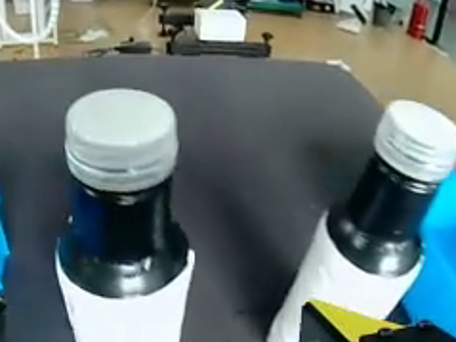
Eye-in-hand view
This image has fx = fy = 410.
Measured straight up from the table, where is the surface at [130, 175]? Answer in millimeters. about 184 millimeters
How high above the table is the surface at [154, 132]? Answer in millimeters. about 196 millimeters
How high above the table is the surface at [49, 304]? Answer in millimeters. about 0 millimeters
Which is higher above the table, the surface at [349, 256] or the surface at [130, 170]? the surface at [130, 170]
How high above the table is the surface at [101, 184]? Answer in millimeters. about 180 millimeters
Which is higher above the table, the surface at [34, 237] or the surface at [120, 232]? the surface at [120, 232]
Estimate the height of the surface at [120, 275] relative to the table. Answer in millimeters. about 138 millimeters
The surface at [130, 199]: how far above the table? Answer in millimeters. about 174 millimeters
